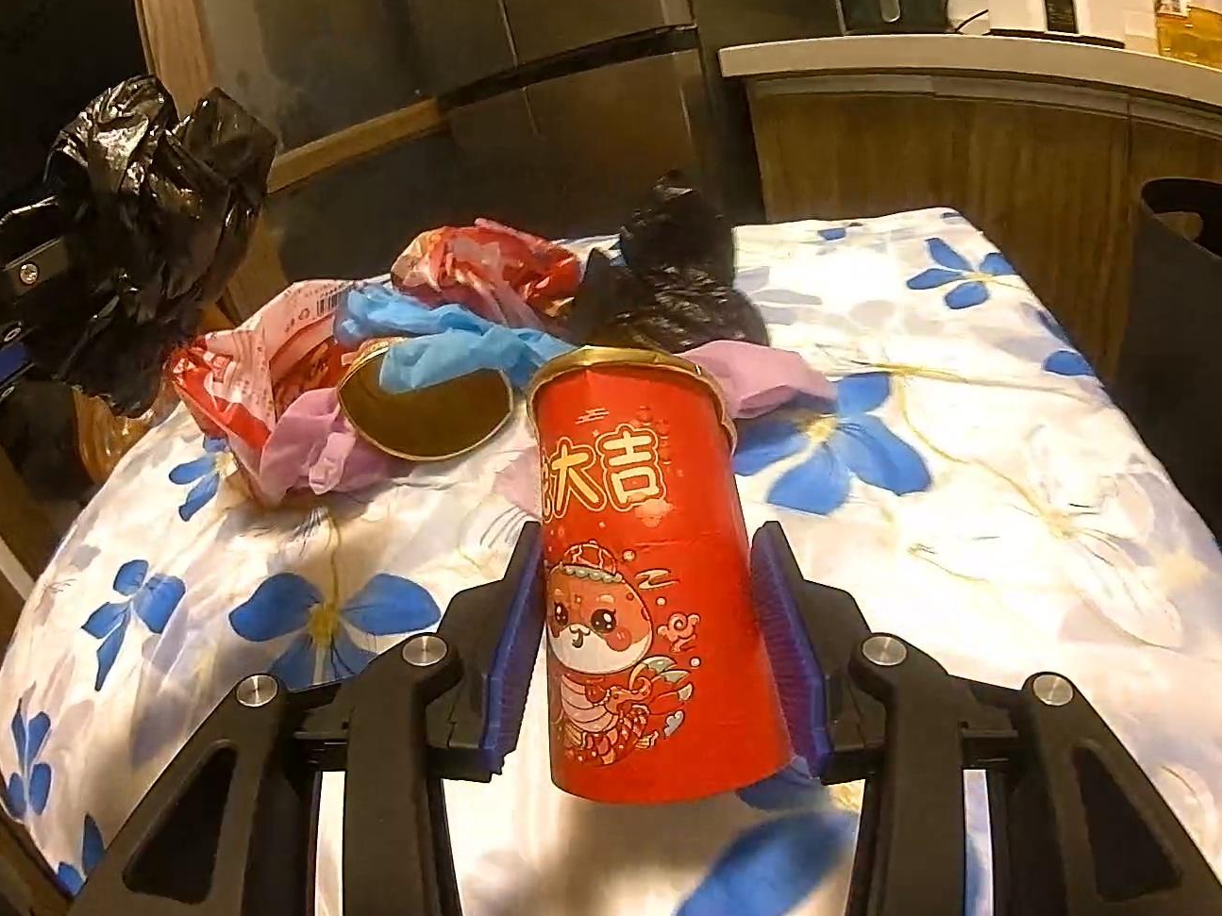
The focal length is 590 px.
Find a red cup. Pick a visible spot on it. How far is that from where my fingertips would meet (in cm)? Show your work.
Where the fingertips would meet: at (656, 562), depth ≈ 12.9 cm
Red cup: at (662, 688), depth ≈ 8.6 cm
Ahead = object depth - fingertip depth = 8.6 - 12.9 = -4.3 cm
Right of the fingertips ≈ 0.1 cm
Down from the fingertips ≈ 0.9 cm
Total distance = sqrt(ahead^2 + right^2 + down^2) = sqrt((-4.3)^2 + 0.1^2 + 0.9^2) = 4.4 cm
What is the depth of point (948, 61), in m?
0.611
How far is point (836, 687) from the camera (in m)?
0.069
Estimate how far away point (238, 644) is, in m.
0.184
